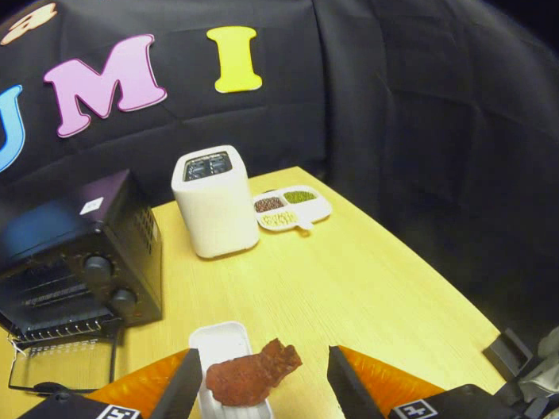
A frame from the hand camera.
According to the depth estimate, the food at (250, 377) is 18.6 cm from the camera.
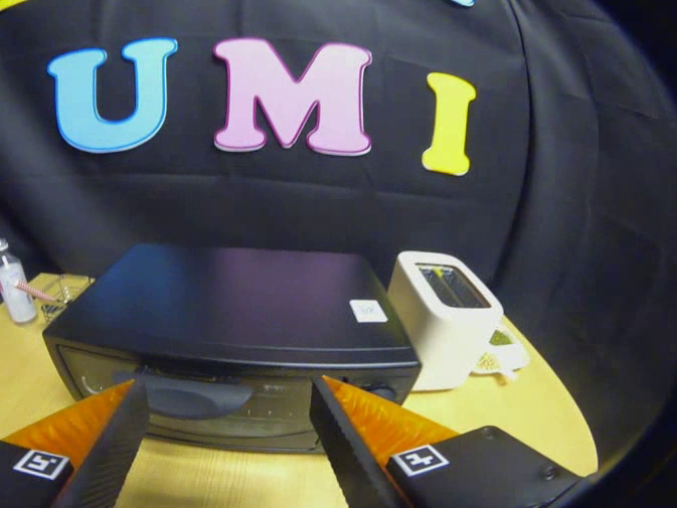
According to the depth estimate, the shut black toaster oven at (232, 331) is 24.6 cm from the camera.
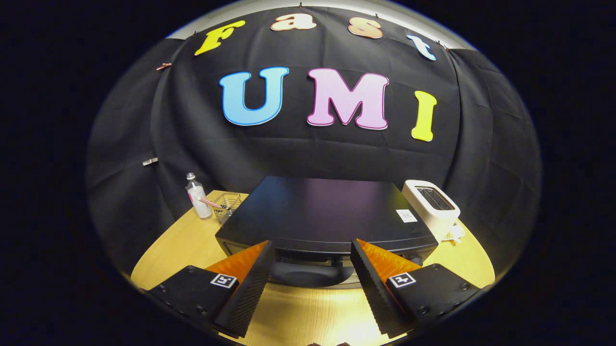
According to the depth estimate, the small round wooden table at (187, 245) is 31.5 cm from the camera.
